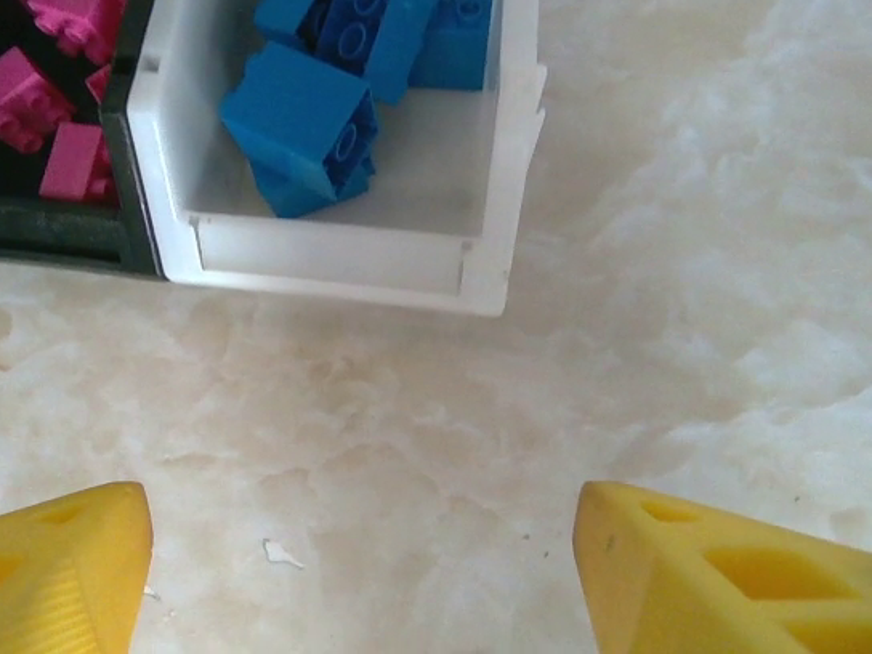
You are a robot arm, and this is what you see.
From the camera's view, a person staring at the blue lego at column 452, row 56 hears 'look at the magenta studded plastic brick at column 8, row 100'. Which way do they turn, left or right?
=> left
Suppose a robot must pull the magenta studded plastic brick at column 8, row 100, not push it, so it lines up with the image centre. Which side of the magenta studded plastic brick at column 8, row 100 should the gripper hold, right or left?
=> right
